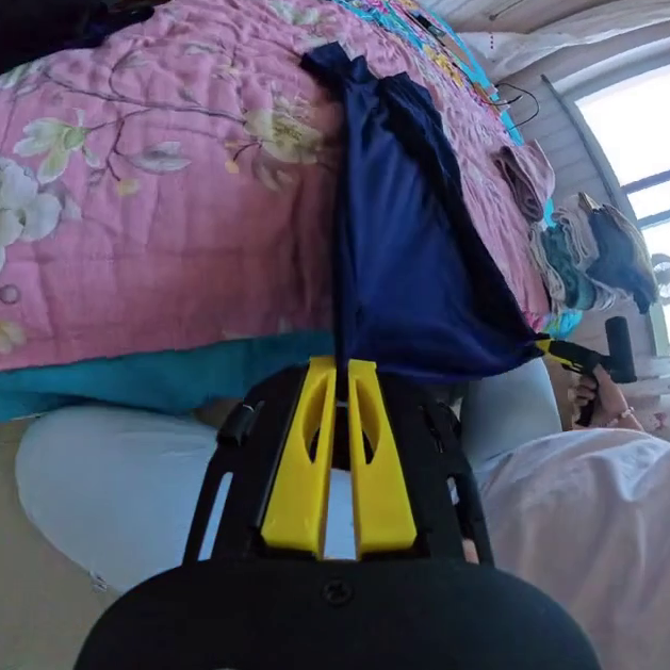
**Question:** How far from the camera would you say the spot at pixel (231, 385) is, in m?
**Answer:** 0.265 m

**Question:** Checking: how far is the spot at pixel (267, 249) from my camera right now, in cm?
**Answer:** 26.9 cm

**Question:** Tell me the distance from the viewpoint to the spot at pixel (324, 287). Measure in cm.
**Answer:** 30.1 cm

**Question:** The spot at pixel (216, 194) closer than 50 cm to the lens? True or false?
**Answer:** True

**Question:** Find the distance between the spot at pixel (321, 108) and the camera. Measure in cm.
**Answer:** 34.0 cm

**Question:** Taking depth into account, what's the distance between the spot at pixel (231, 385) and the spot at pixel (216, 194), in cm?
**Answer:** 17.4 cm

